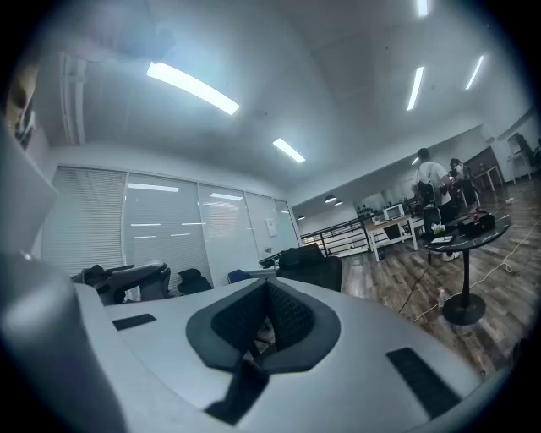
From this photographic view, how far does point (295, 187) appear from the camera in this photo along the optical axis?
398.5 centimetres

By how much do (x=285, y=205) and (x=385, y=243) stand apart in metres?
3.00

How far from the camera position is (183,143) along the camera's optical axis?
1.93 m

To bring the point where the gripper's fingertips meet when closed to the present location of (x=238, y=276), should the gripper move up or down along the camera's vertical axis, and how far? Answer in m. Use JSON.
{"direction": "down", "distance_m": 0.824}

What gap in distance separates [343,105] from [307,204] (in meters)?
2.76

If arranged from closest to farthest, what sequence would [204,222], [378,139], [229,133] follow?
[204,222], [229,133], [378,139]

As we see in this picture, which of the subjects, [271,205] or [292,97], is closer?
[292,97]

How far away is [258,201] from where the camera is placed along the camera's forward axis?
266.3cm

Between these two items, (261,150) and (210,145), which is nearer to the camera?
(210,145)

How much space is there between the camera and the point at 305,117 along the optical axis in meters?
2.08

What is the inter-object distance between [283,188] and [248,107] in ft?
7.15

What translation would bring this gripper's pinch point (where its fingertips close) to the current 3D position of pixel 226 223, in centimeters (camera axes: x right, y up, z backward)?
(-69.6, -10.5, -189.2)

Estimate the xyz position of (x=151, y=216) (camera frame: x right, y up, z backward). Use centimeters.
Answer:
(-151.0, -3.9, -129.5)

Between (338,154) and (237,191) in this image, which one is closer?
(237,191)

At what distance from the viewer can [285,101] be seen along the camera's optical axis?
1.76 m

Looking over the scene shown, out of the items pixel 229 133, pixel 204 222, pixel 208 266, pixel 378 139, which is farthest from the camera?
pixel 378 139

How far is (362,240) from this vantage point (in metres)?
3.31

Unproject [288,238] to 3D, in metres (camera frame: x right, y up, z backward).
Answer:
(0.435, -0.554, -2.879)

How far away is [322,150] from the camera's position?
2.92 metres

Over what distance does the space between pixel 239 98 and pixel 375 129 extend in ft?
10.87

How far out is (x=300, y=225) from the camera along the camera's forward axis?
3.76 metres

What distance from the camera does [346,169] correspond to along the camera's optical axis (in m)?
3.37

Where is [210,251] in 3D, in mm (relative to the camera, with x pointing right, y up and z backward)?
(-839, -531, -1667)

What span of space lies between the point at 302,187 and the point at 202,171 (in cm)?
320.6

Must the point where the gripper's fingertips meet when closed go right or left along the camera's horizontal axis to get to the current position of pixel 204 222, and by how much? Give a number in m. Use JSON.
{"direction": "left", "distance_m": 0.951}

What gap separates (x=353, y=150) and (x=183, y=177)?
13.590 ft

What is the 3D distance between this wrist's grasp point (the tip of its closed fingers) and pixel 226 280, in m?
1.88
